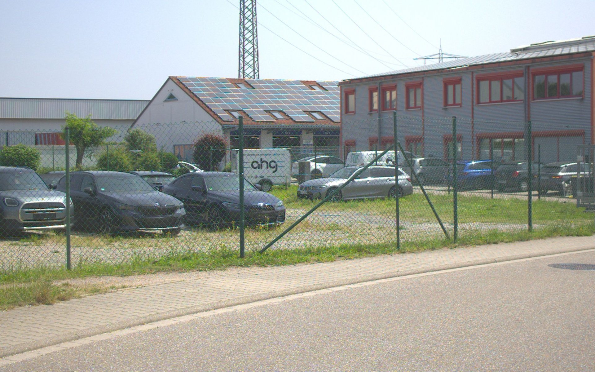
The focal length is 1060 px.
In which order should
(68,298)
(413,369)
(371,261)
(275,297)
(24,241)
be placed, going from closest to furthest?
(413,369) < (68,298) < (275,297) < (371,261) < (24,241)

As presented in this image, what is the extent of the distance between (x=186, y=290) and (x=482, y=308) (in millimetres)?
3190

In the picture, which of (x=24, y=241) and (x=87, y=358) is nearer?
(x=87, y=358)

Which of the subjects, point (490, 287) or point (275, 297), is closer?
point (275, 297)

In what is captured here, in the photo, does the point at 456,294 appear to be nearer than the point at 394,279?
Yes

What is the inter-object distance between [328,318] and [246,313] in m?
0.85

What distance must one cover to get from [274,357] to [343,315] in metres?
2.40

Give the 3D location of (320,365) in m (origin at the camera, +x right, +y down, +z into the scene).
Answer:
(0.19, 1.35, 7.90)

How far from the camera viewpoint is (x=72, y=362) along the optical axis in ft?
25.7

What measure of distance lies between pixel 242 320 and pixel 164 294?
157 centimetres

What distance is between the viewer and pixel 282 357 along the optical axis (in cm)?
817

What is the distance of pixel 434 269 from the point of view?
46.0 ft

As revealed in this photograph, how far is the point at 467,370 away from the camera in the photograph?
7792 millimetres

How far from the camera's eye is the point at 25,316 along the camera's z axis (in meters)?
9.58

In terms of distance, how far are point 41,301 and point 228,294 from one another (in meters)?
2.00

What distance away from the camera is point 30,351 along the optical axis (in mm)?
8050

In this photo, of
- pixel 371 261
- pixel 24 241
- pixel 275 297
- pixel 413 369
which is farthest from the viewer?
pixel 24 241

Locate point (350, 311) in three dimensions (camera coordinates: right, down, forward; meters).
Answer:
(0.54, 1.28, 10.58)

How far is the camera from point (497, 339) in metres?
9.15

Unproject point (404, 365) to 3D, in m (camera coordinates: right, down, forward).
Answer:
(0.82, 1.37, 8.00)

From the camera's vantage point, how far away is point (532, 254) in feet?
53.7

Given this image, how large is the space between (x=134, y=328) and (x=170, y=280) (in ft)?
10.7

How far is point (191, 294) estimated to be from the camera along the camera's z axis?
445 inches
